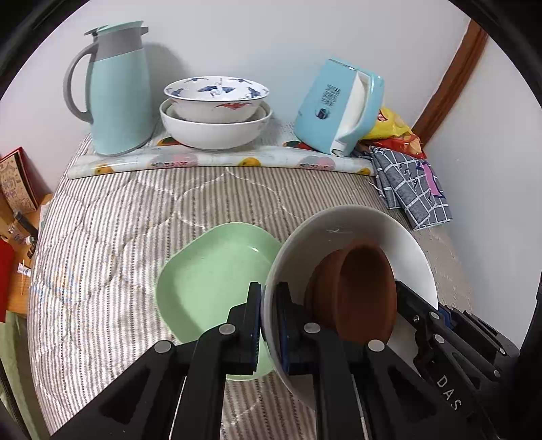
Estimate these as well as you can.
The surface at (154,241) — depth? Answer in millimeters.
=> The depth is 231 mm.
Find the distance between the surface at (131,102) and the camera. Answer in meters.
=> About 0.228 m.
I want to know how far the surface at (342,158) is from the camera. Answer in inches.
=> Approximately 14.7 in.
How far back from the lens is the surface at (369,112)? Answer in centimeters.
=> It's 26.8 cm away.
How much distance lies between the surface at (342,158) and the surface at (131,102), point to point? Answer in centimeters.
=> Looks like 40.0 cm.
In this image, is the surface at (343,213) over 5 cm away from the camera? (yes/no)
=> Yes
